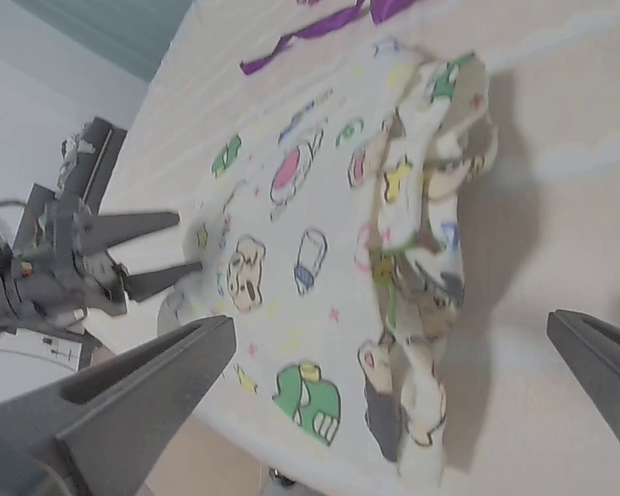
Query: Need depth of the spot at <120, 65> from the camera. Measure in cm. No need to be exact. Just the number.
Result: 242
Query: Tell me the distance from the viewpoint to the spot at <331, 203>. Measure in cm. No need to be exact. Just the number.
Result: 17
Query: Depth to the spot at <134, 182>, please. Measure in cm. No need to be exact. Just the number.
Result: 82
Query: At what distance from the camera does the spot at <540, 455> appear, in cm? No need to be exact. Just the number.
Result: 11
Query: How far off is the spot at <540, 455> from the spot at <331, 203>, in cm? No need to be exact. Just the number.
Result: 15
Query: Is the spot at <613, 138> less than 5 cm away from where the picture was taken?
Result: no
